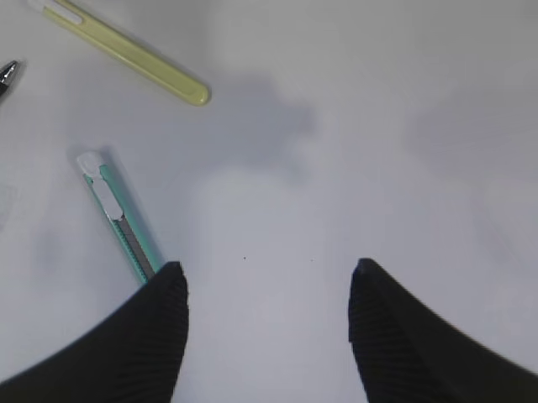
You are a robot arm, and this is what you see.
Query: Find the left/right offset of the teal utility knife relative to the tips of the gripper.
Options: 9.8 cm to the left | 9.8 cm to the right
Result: 9.8 cm to the left
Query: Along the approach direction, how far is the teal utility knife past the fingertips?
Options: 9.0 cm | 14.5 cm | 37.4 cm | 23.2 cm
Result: 14.5 cm
